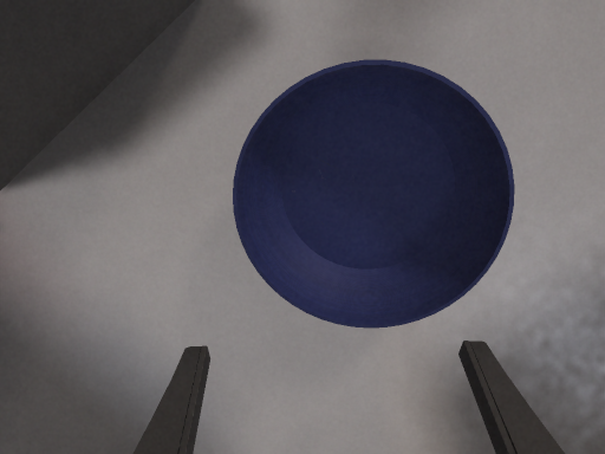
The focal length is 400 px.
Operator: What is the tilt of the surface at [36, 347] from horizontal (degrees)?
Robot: 0°.
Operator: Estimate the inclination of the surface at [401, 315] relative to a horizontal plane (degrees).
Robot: 83°.
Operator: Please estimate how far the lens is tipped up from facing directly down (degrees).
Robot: 21°.
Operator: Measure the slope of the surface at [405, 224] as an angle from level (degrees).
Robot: 0°.
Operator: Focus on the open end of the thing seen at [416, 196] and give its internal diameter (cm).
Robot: 8.3 cm.
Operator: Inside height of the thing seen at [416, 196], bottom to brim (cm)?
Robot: 2.2 cm.
